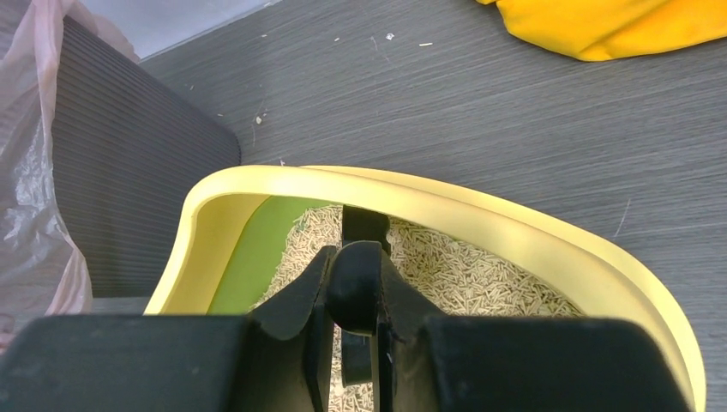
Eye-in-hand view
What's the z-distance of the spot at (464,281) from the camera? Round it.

Approx. 26 cm.

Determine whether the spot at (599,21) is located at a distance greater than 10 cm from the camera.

Yes.

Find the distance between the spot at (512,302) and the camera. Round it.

Approx. 25 cm.

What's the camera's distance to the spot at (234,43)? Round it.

Approx. 46 cm.

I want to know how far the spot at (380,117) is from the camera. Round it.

Approx. 35 cm.

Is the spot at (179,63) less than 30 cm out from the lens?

No.

